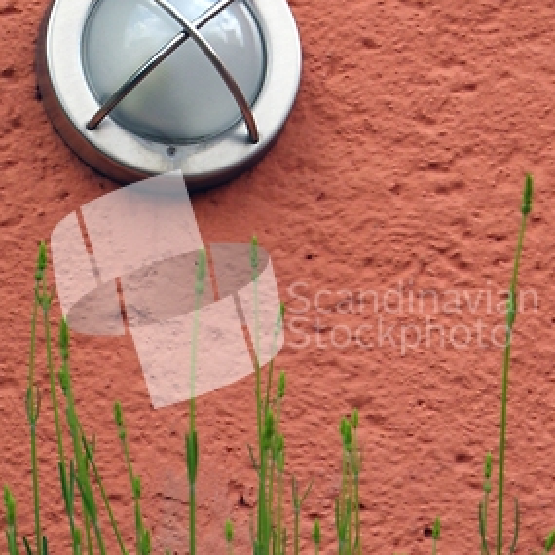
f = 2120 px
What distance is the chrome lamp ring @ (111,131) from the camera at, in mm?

1691

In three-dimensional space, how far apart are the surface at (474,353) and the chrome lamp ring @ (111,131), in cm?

34.7

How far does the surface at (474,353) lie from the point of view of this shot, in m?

1.740

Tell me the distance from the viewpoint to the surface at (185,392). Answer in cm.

171.4

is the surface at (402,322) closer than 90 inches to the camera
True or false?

True

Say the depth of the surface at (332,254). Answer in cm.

173.9

